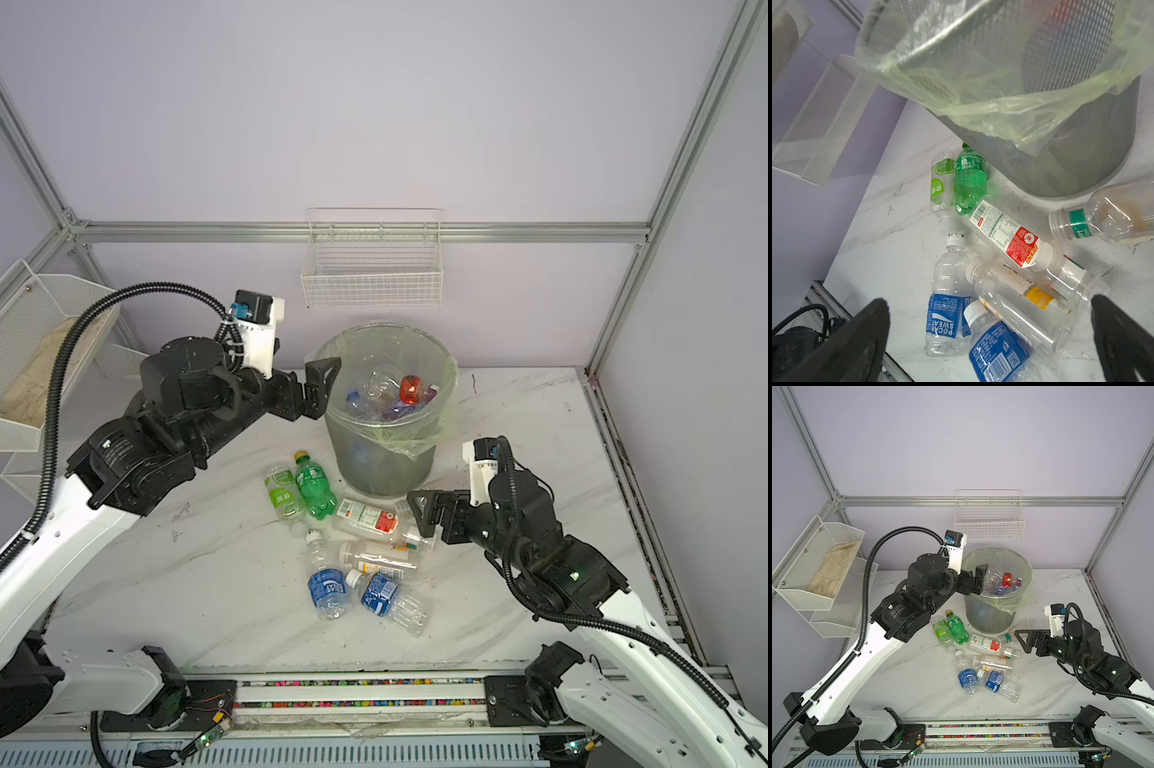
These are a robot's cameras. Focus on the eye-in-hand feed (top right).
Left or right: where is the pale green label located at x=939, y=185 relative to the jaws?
Left.
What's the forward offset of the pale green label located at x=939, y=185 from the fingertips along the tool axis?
That'd be 12.4 inches.
